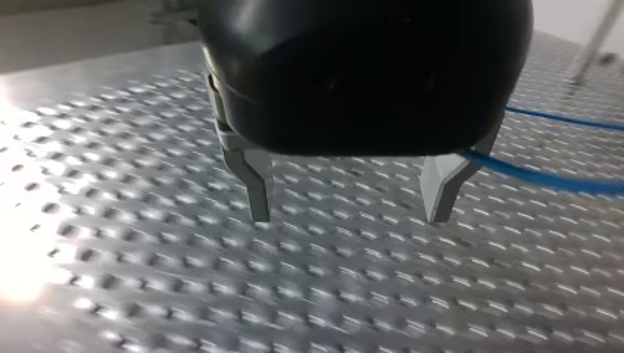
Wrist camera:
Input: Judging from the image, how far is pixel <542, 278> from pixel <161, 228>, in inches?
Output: Around 7.6 in.
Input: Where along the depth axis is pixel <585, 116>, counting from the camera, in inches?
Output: 15.9 in, roughly.
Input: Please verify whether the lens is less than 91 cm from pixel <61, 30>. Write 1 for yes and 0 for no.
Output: 0
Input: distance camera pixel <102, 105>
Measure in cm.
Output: Pixel <102, 105> sits about 29.6 cm away.
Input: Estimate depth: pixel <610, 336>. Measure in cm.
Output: Somewhere near 20.7 cm.
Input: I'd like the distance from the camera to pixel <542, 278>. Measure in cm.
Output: The camera is 23.1 cm from pixel <542, 278>.
